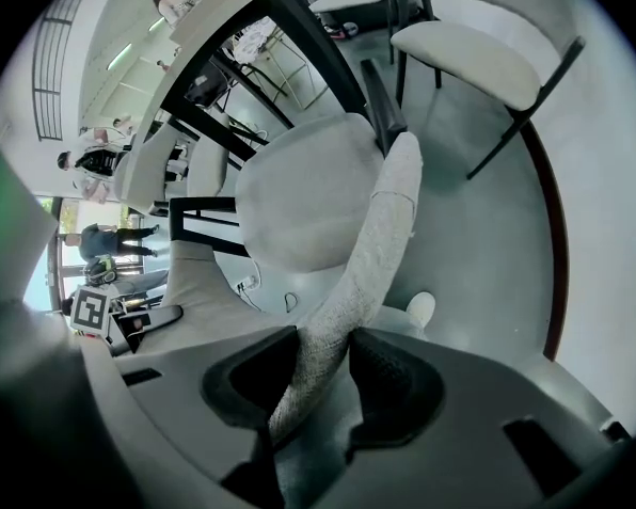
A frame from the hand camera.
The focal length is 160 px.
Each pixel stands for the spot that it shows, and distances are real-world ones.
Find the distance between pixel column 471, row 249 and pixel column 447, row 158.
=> About 409 millimetres, straight-line.
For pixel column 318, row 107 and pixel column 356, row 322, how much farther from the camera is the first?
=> Close to 678 millimetres.
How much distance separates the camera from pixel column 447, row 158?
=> Its depth is about 519 millimetres.
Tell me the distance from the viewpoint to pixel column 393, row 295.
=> Maybe 670 millimetres.
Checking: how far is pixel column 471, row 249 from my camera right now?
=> Estimated at 510 millimetres.
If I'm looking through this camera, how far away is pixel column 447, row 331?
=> Its depth is about 560 millimetres.
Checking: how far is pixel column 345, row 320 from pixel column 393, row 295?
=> Just about 676 millimetres.
